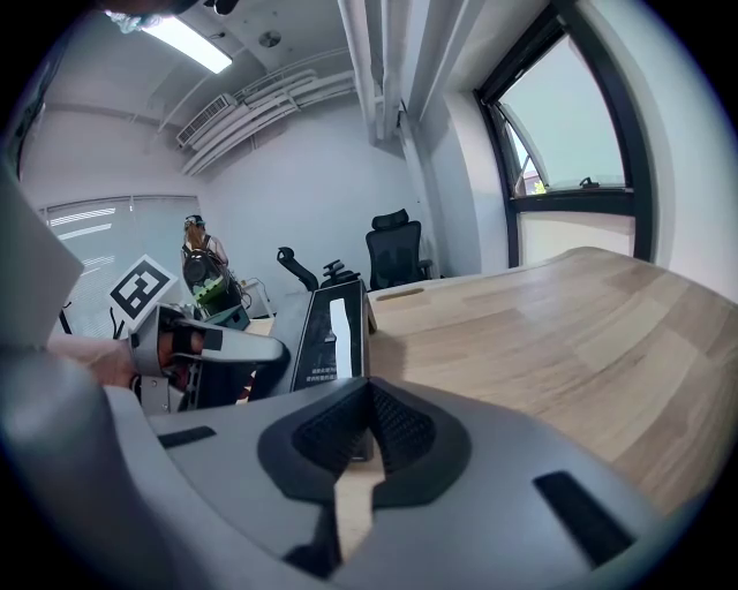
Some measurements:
Along the optical axis, the surface at x=331, y=204 lies beyond the surface at x=375, y=263 by 0.49 m.
The camera sees the surface at x=359, y=204 at a depth of 1.96 m.
The nearer to the camera, of the surface at x=226, y=364 and the surface at x=436, y=182, is the surface at x=226, y=364.
The distance separating the surface at x=375, y=263 and the surface at x=318, y=279 is roughly 1.11 m.
Going straight from the surface at x=331, y=204 to the surface at x=436, y=182 covers 1.23 m.
